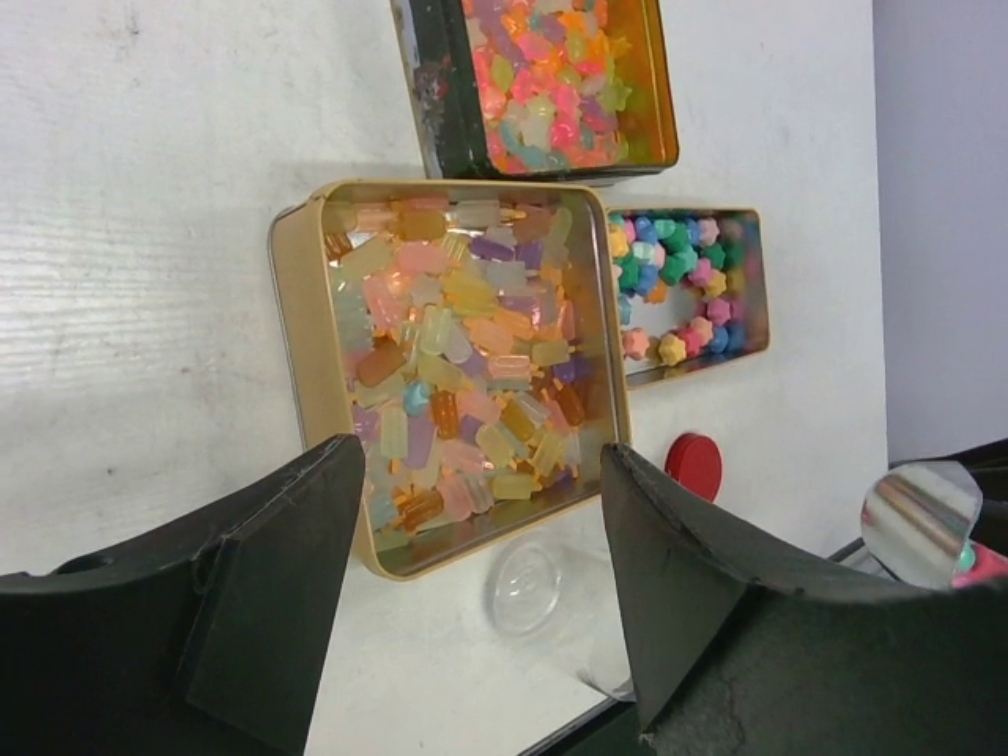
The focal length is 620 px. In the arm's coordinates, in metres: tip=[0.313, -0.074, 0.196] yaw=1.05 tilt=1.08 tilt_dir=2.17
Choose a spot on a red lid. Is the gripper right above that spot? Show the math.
Red lid: at (690, 463)
Going straight down, the gripper lands at: (249, 429)
Error right in the image ≈ 0.342 m
Error up in the image ≈ -0.033 m
Image right, in the arm's axes = (cos(yaw), sin(yaw)) = (cos(1.05), sin(1.05)) = (0.498, 0.867)
Image up, in the arm's axes = (-sin(yaw), cos(yaw)) = (-0.867, 0.498)
Move = error right × image right + error up × image up = 0.342 × (0.498, 0.867) + (-0.033) × (-0.867, 0.498) = (0.199, 0.280) m
Goal = tip + move = (0.313, -0.074) + (0.199, 0.280) = (0.512, 0.206) m
Length of the move = √(0.199² + 0.280²) = 0.344 m
Lined up (within 0.02 m)? 0.344 ≥ 0.02, so no
